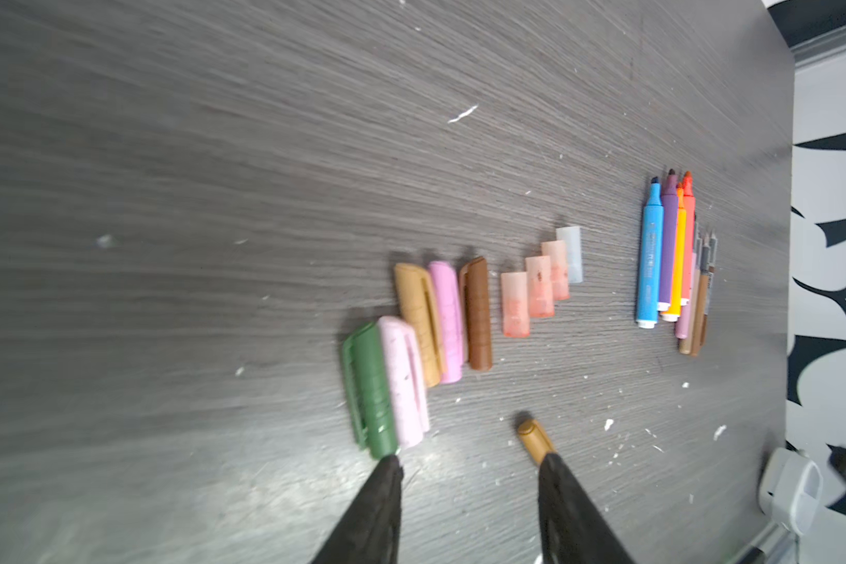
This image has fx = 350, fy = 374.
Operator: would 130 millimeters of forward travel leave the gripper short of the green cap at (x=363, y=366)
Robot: no
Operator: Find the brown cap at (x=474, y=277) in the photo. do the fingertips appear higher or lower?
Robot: lower
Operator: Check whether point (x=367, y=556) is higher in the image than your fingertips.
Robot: no
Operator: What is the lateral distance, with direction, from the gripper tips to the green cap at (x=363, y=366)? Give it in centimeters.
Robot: 4.5 to the left
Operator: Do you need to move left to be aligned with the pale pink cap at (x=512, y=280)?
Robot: no
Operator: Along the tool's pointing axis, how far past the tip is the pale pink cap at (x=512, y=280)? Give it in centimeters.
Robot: 12.0
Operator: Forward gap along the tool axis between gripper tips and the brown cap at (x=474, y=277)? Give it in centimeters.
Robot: 10.7
